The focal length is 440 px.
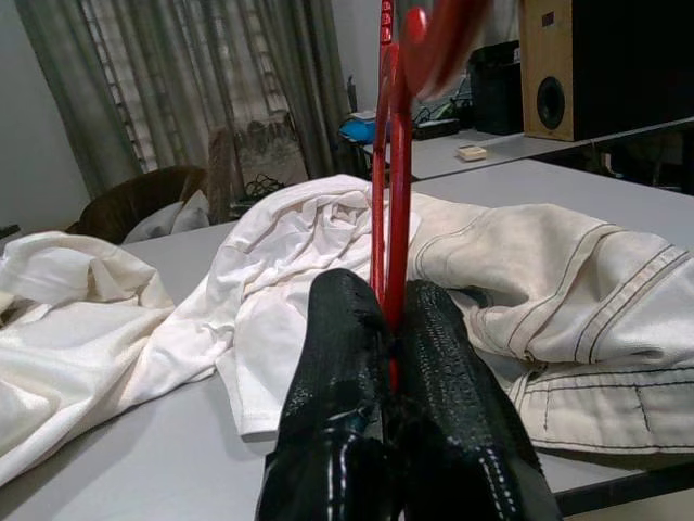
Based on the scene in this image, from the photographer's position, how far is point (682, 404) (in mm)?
180

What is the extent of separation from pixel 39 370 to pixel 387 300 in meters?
0.338

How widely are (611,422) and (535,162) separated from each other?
2.334 feet

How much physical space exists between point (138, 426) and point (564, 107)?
961 millimetres

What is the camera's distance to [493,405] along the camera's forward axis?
0.199ft

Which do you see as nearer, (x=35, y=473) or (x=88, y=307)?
(x=35, y=473)

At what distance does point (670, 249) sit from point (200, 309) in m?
0.351

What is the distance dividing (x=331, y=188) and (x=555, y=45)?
2.442 feet

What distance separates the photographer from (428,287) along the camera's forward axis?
0.288ft

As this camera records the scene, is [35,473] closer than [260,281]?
Yes

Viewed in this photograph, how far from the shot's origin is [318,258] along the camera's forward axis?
0.395 meters

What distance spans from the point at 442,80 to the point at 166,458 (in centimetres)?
28.0

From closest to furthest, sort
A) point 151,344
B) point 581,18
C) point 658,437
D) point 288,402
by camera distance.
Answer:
point 288,402 → point 658,437 → point 151,344 → point 581,18

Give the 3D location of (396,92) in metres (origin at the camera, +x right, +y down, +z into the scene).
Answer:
(0.009, -0.027, 0.072)

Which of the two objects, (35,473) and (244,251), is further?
(244,251)

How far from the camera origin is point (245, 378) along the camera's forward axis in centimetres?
29.4

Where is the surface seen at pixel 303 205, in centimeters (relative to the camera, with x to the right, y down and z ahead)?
(-3.7, -4.9, 42.1)

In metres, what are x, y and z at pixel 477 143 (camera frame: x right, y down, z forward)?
(0.351, -0.294, 1.136)

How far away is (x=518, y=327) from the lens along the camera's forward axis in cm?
24.0

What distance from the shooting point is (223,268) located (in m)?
0.400

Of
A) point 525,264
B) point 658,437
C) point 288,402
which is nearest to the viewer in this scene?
point 288,402

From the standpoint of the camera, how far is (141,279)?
18.06 inches

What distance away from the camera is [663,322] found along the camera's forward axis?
0.611 ft
